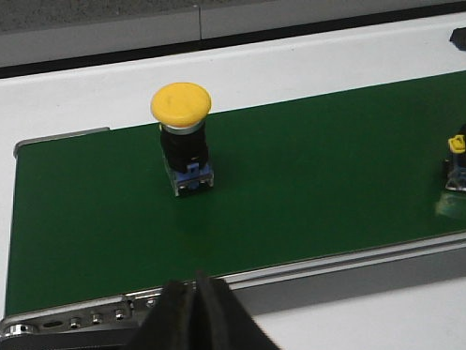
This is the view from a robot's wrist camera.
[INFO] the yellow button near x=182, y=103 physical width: 3.6 cm
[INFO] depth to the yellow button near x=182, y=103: 27.9 cm
